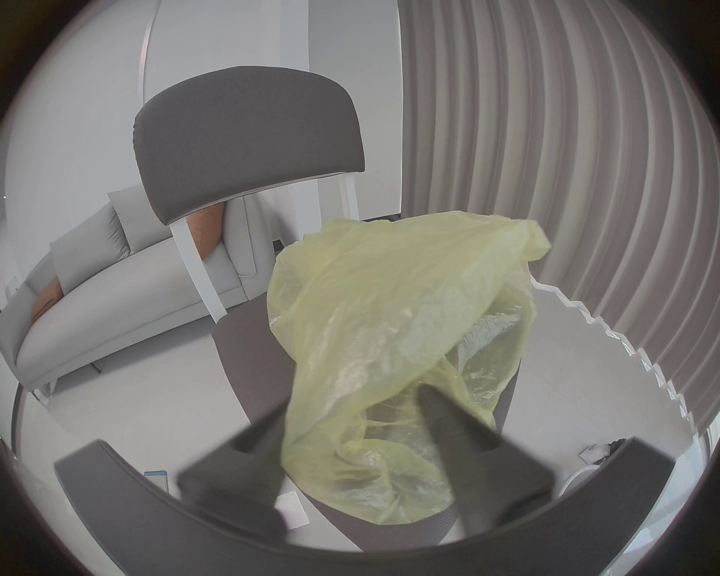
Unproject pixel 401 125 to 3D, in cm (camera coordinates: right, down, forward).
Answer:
(39.2, -156.4, 149.3)

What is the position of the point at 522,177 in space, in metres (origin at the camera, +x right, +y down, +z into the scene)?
(1.062, -0.734, 0.927)

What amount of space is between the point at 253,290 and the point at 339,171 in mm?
657

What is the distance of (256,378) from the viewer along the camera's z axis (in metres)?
0.19

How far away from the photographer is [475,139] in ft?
3.40

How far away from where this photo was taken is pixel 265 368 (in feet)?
0.65

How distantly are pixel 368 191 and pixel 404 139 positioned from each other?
658 mm

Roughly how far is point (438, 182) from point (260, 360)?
5.914ft

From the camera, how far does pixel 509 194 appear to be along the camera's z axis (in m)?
1.04

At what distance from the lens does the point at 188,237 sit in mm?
227

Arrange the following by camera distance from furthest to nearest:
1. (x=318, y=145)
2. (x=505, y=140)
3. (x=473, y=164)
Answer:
(x=473, y=164)
(x=505, y=140)
(x=318, y=145)

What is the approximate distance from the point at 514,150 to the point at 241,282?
173.9 cm

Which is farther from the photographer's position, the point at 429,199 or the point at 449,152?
the point at 429,199

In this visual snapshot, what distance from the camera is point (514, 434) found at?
1.373 ft

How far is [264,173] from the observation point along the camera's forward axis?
0.819ft

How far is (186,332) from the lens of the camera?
801 mm

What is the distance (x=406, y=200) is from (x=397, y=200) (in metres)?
0.09

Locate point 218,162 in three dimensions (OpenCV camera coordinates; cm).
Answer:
(-19.1, -17.0, 19.5)

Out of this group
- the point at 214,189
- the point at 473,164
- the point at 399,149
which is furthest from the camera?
the point at 399,149

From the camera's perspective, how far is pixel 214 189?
0.20 metres

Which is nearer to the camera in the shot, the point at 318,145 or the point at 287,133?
the point at 287,133

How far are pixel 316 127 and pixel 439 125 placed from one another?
5.144ft

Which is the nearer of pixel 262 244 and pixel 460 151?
pixel 262 244
